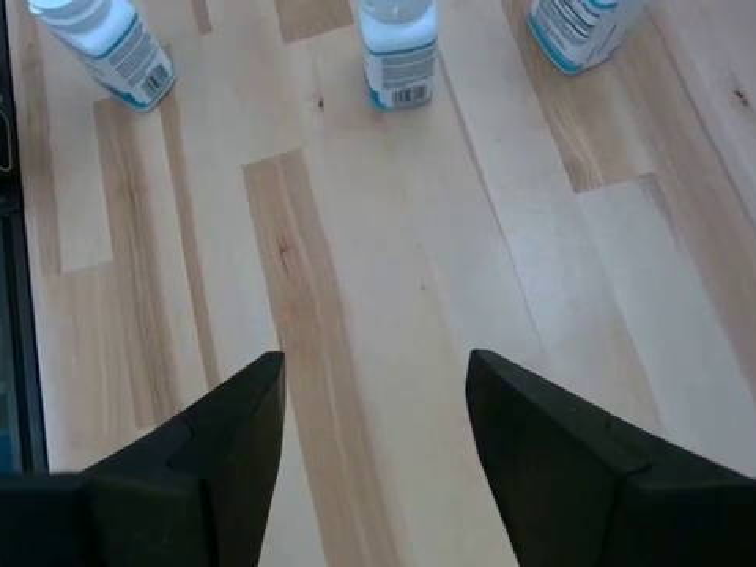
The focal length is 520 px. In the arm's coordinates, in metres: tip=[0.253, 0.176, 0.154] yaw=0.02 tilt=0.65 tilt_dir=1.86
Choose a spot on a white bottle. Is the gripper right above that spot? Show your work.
White bottle: at (392, 55)
Spot straight below the gripper: (413, 404)
Gap right in the picture ≈ -0.001 m
Gap up in the picture ≈ 0.165 m
Picture right, in the arm's axes = (cos(yaw), sin(yaw)) = (cos(0.02), sin(0.02)) = (1.000, 0.020)
Picture up, in the arm's axes = (-sin(yaw), cos(yaw)) = (-0.020, 1.000)
Move = gap right * picture right + gap up * picture up = -0.001 * (1.000, 0.020) + 0.165 * (-0.020, 1.000) = (-0.004, 0.165) m
Goal = tip + move = (0.253, 0.176) + (-0.004, 0.165) = (0.249, 0.341) m
Length of the move = sqrt((-0.004)^2 + 0.165^2) = 0.165 m
Lined up (within 0.02 m)? 0.165 >= 0.02, so no
